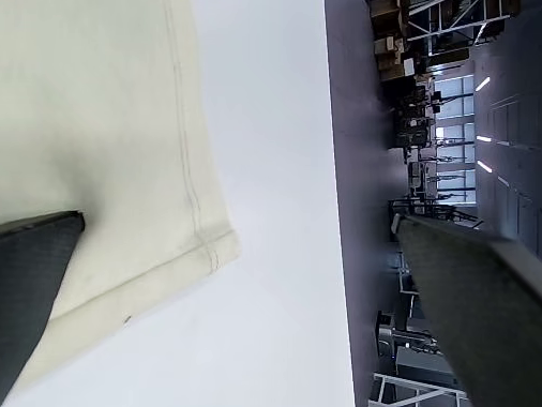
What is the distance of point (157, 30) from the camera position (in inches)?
5.47

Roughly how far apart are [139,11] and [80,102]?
5.5 cm

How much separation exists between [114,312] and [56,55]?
0.09m

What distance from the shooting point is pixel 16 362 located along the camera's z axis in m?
0.07

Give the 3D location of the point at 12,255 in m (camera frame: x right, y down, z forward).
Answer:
(-0.052, 0.010, 0.061)

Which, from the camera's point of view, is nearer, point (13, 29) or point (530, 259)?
point (530, 259)

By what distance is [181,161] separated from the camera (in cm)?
14.8

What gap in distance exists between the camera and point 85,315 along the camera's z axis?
98mm

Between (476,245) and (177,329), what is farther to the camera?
(177,329)

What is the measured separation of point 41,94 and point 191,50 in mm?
85

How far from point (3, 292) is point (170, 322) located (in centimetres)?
8.4

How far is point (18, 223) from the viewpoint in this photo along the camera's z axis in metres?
0.07

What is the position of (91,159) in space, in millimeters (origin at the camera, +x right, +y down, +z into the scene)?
(-59, -15, 102)

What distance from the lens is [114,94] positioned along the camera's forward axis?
11.4cm

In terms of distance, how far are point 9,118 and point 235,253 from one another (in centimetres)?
12.5

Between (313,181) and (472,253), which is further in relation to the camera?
(313,181)

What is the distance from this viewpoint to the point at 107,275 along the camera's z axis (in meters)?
0.10

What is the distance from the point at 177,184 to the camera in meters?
0.14

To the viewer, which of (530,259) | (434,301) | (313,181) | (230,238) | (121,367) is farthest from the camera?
(313,181)

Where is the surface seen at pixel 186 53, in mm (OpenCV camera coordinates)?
(-41, -74, 156)

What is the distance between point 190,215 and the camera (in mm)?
150

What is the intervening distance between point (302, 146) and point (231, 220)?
12.5 cm

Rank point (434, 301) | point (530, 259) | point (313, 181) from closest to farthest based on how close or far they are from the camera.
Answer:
point (530, 259) → point (434, 301) → point (313, 181)
